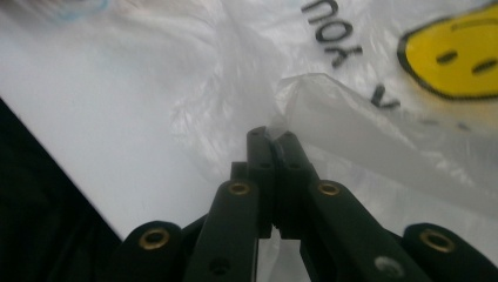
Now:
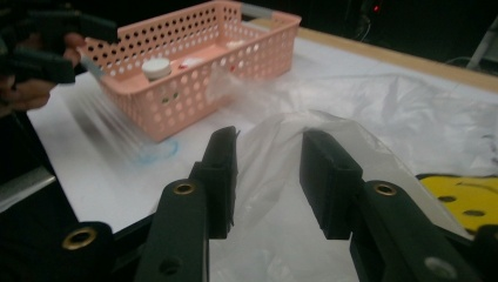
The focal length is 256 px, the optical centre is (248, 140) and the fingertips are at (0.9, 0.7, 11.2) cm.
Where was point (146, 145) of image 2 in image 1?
[67, 2]
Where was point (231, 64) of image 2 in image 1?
out of view
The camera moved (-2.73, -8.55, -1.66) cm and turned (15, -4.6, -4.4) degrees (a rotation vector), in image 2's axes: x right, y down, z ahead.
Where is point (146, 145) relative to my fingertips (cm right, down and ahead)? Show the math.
Same point in image 1: (67, 2)
Lens distortion: small
Corrected for the turn = (67, 2) rotated by (-15, 4.6, 4.4) degrees = (119, 73)
Disparity in y = 73 - 145 = -72 px
Pixels from centre = 73 - 140 = -67 px
Depth = (focal length × move down - pixels from centre × move ahead) / disparity = (256 × (-8.55) - (-67) × (-1.66)) / (-72) = (-2188.8 - 111.22) / (-72) = -2300.02 / (-72) = 31.9 cm
Right of the camera ≈ -12.8 cm
Down from the camera ≈ 0.5 cm
Offset = (right, down, depth) - fingertips = (-12.8, 0.5, 31.9) - (0.9, 0.7, 11.2) = (-13.7, -0.2, 20.7) cm
Between the fingers? no
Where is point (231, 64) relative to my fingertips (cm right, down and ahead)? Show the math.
Same point in image 1: out of view, so can't triangulate
Depth ≈ 33.9 cm
Right of the camera = (x - centre x) × depth / focal length = (231 - 248) × 33.9 / 256 = -2.3 cm
Down from the camera = (y - centre y) × depth / focal length = (64 - 140) × 33.9 / 256 = -10.1 cm
Offset = (right, down, depth) - fingertips = (-2.3, -10.1, 33.9) - (0.9, 0.7, 11.2) = (-3.2, -10.8, 22.7) cm
Between the fingers? no
